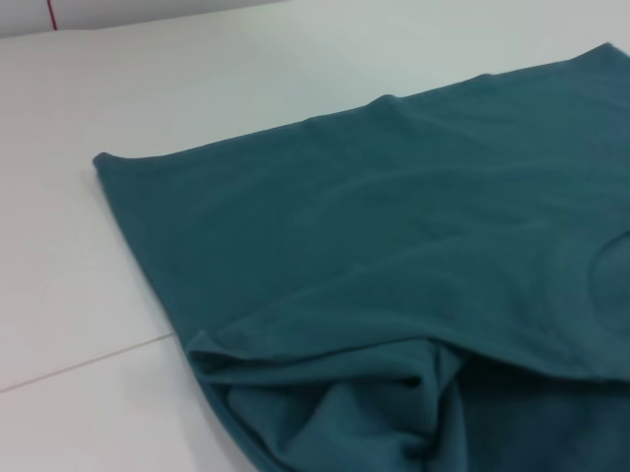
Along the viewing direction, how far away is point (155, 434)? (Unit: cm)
It's about 26.8 centimeters away.
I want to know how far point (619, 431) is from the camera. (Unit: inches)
I'd say 10.3 inches.
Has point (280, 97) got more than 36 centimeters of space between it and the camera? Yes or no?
Yes
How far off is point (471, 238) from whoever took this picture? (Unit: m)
About 0.380 meters from the camera.
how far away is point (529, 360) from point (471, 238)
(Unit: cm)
10.4 centimeters or so.
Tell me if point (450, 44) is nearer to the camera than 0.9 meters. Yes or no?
Yes
